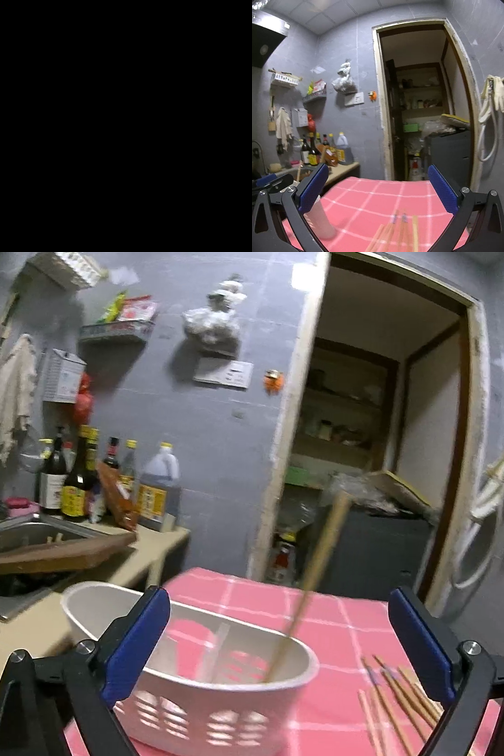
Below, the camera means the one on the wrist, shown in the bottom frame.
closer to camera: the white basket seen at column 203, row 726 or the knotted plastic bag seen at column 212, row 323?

The white basket

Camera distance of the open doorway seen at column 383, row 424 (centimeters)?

About 192.3 cm

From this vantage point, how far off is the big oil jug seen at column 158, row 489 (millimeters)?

About 751 mm

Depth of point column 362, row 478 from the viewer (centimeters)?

About 138.7 cm

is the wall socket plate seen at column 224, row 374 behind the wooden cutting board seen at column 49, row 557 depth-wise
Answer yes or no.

Yes

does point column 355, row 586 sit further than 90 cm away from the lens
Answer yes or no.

Yes

